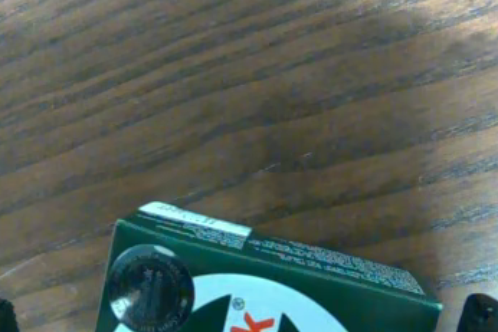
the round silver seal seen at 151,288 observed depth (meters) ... 0.088
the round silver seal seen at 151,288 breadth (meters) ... 0.018
